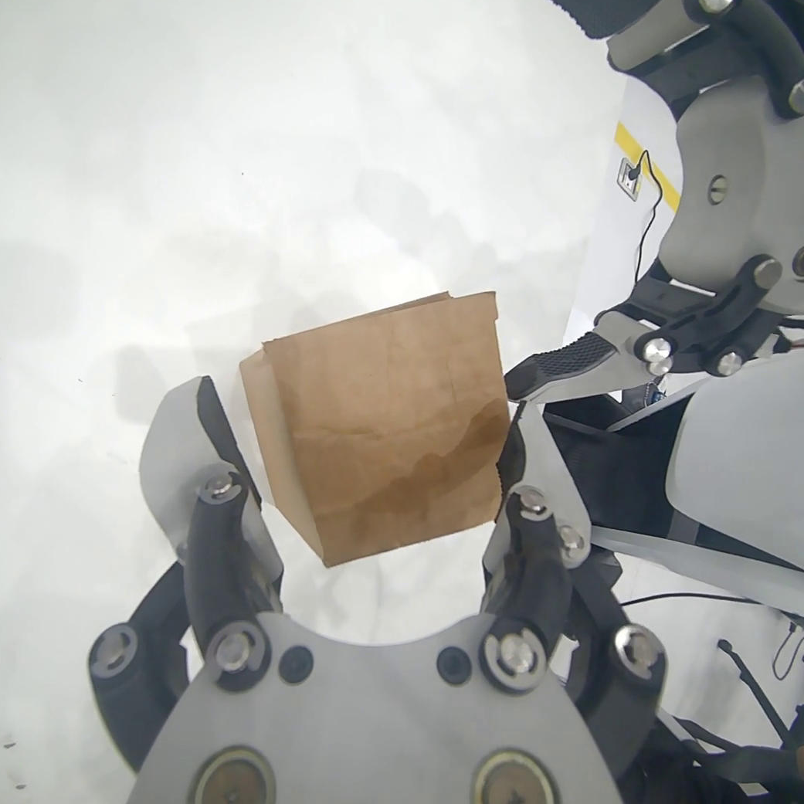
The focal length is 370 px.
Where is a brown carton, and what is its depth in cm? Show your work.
Position in the image: (388, 436)
Opposite edges: (361, 315), (422, 540)
Size in pixels = sqrt((422 - 361)^2 + (540 - 315)^2) = 233 px
Physical size: about 8.2 cm
Depth = focal length * physical size / size in pixels = 370 * 8.2 / 233 = 13.0 cm
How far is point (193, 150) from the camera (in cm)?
17.6
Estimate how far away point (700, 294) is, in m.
0.107
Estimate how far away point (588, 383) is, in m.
0.125
